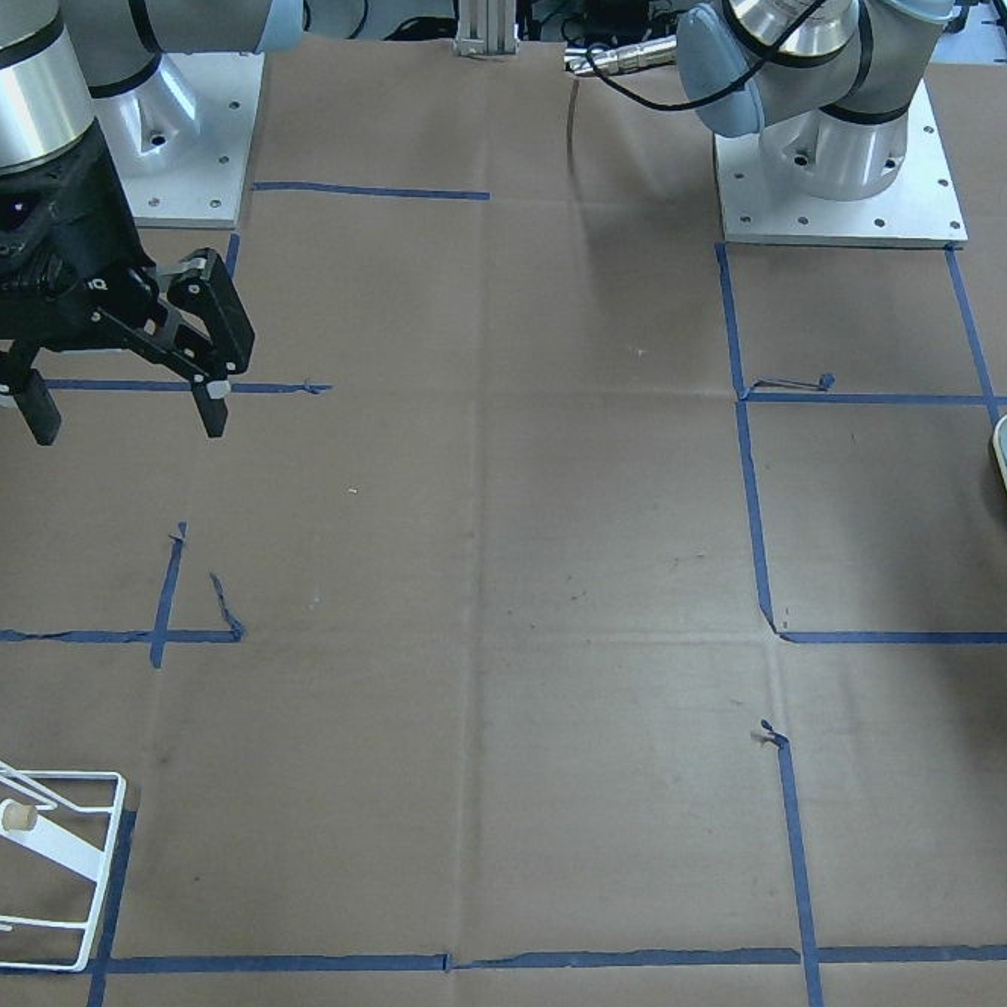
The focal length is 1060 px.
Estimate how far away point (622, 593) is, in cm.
87.6
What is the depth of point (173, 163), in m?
1.070
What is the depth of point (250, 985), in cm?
72.0
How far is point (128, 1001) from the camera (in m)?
0.711
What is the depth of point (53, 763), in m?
0.787
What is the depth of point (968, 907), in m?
0.768
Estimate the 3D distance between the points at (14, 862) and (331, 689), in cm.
24.7
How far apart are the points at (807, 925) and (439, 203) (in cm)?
75.0
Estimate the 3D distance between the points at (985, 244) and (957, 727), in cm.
52.4
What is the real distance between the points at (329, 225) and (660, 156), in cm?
35.6
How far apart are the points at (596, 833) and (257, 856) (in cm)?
24.7
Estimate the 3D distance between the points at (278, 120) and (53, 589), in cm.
56.2
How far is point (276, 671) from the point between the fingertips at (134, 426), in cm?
31.0
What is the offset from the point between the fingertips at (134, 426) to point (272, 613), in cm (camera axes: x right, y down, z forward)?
0.0, 13.8, 27.8
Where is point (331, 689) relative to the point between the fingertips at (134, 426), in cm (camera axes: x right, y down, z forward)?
5.4, 19.4, 24.9
